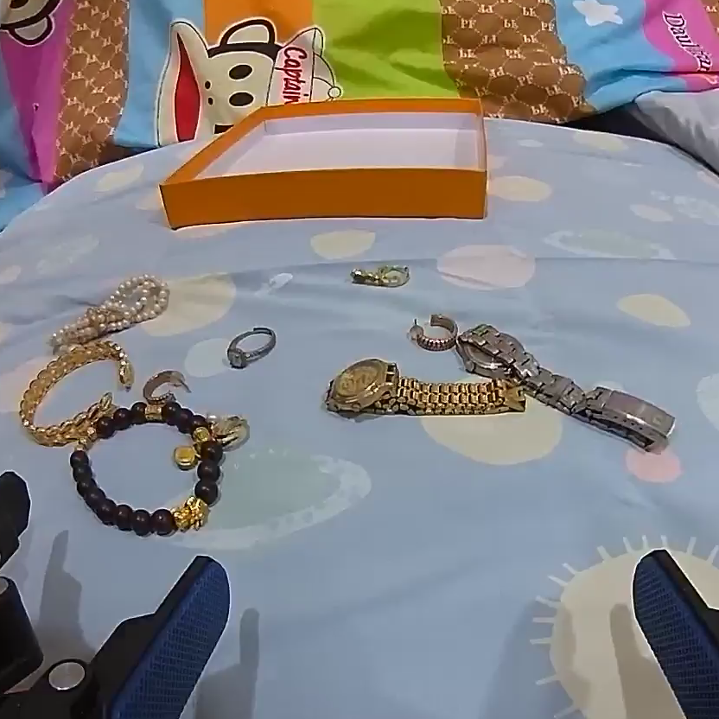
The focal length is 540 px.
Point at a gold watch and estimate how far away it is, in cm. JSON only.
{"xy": [374, 384], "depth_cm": 18.5}
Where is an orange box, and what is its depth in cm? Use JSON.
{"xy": [408, 177], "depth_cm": 28.4}
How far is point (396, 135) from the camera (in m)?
0.43
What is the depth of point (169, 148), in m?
0.45
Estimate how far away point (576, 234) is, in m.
0.29
